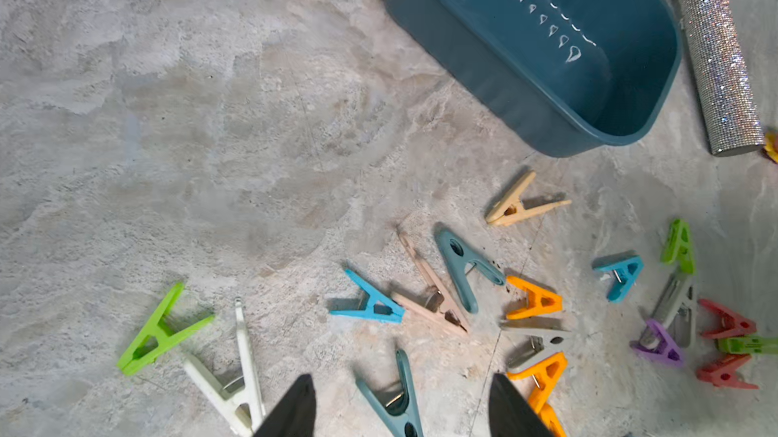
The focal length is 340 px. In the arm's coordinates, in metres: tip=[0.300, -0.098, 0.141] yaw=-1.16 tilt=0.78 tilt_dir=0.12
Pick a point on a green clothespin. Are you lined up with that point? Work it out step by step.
Green clothespin: pixel (140, 355)
Spot straight below the gripper: (347, 331)
Gap right in the picture ≈ -0.115 m
Gap up in the picture ≈ -0.008 m
Picture right, in the arm's axes = (cos(yaw), sin(yaw)) = (cos(-1.16), sin(-1.16)) = (0.399, -0.917)
Picture up, in the arm's axes = (-sin(yaw), cos(yaw)) = (0.917, 0.399)
Move = gap right × picture right + gap up × picture up = -0.115 × (0.399, -0.917) + (-0.008) × (0.917, 0.399) = (-0.053, 0.102) m
Goal = tip + move = (0.300, -0.098) + (-0.053, 0.102) = (0.247, 0.004) m
Distance to move = √((-0.053)² + 0.102²) = 0.115 m
Lined up (within 0.02 m)? 0.115 ≥ 0.02, so no
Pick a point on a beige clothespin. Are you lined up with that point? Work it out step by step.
Beige clothespin: pixel (510, 212)
Spot straight below the gripper: (347, 331)
Gap right in the picture ≈ 0.123 m
Gap up in the picture ≈ 0.079 m
Picture right, in the arm's axes = (cos(yaw), sin(yaw)) = (cos(-1.16), sin(-1.16)) = (0.399, -0.917)
Picture up, in the arm's axes = (-sin(yaw), cos(yaw)) = (0.917, 0.399)
Move = gap right × picture right + gap up × picture up = 0.123 × (0.399, -0.917) + 0.079 × (0.917, 0.399) = (0.122, -0.081) m
Goal = tip + move = (0.300, -0.098) + (0.122, -0.081) = (0.422, -0.179) m
Distance to move = √(0.122² + (-0.081)²) = 0.146 m
Lined up (within 0.02 m)? 0.146 ≥ 0.02, so no
